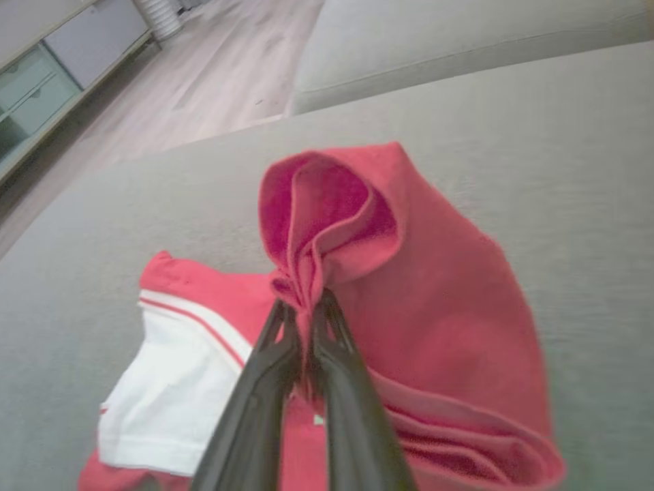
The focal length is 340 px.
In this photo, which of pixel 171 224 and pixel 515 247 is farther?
pixel 171 224

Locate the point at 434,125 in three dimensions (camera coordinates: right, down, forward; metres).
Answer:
(0.099, -0.111, 0.327)

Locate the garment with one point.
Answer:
[451, 300]

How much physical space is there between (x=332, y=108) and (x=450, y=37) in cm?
22.6

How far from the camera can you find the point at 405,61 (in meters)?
0.520

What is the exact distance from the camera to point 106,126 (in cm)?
192.7

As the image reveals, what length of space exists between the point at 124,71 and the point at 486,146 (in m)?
3.259

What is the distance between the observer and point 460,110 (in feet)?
1.093

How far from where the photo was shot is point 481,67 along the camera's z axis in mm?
496

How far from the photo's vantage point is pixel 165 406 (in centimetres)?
21.2

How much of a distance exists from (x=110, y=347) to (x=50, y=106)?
224.5 cm

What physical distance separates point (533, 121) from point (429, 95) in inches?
4.64

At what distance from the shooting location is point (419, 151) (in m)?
0.305

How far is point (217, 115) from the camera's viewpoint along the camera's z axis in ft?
4.886

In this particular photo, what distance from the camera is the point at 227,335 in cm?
22.2

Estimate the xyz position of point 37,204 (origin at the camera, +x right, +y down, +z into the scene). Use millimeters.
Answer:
(-1445, -208, 1558)

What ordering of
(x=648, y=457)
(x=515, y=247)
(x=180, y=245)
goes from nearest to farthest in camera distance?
(x=648, y=457) → (x=515, y=247) → (x=180, y=245)

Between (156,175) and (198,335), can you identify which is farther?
(156,175)
